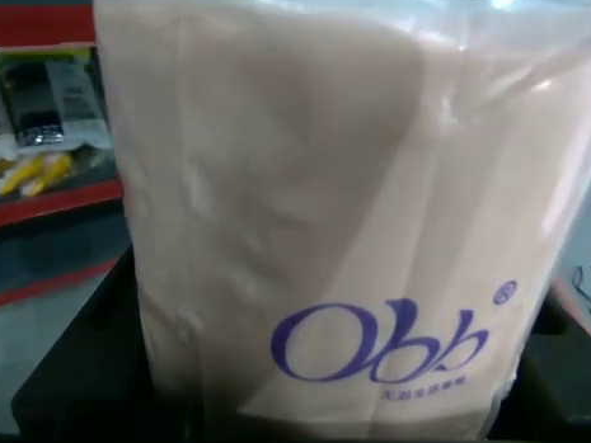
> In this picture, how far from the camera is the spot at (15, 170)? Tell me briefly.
About 678mm from the camera.
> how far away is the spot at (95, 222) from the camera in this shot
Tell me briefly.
Depth: 1095mm.
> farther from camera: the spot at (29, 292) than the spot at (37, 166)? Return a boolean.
True
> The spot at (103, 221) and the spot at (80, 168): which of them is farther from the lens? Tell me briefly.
The spot at (103, 221) is deeper.
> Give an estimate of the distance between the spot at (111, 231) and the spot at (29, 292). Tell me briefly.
Roughly 243mm.
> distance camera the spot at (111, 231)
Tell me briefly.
Depth: 1107mm.
